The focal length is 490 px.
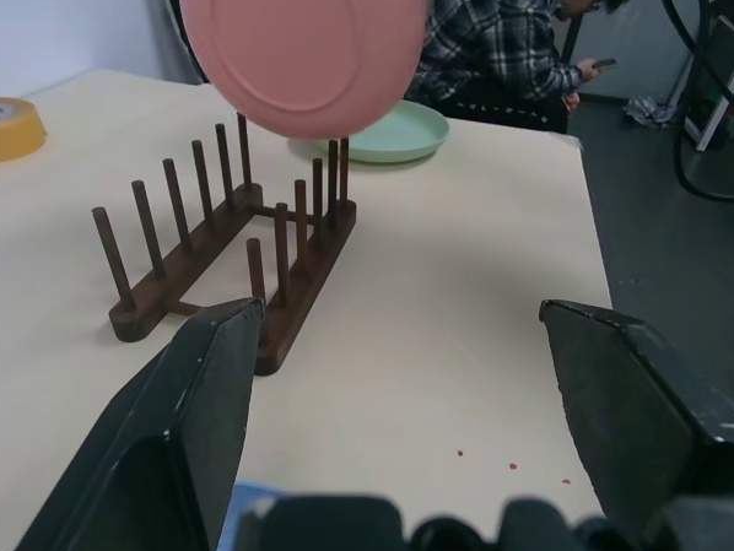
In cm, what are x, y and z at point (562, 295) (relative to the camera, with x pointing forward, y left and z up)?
(37.4, -15.2, -1.5)

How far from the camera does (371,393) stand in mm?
290

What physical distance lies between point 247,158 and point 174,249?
3.72 inches

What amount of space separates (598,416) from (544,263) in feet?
1.126

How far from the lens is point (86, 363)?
0.293 m

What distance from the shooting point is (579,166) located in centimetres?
56.6

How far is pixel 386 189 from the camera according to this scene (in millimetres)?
487

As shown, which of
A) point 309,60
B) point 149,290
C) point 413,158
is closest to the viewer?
point 309,60

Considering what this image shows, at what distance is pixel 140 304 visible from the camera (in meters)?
0.312

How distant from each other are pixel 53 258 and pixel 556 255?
409 mm

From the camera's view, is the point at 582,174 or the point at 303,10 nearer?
the point at 303,10

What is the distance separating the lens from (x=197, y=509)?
6.5 cm

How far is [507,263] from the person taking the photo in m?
0.402

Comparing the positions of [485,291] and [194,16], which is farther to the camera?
[485,291]

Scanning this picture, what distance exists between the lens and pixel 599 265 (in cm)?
40.9

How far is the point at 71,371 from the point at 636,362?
310 millimetres

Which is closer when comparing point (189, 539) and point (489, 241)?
point (189, 539)

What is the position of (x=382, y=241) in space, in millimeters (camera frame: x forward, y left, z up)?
(417, -13, 30)

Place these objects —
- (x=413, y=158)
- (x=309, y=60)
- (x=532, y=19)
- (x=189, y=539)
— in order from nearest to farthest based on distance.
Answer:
(x=189, y=539), (x=309, y=60), (x=413, y=158), (x=532, y=19)

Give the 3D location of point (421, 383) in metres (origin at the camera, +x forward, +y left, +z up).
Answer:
(0.297, -0.033, -0.066)

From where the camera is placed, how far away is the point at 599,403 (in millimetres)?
81

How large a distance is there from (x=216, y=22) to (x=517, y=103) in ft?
4.137
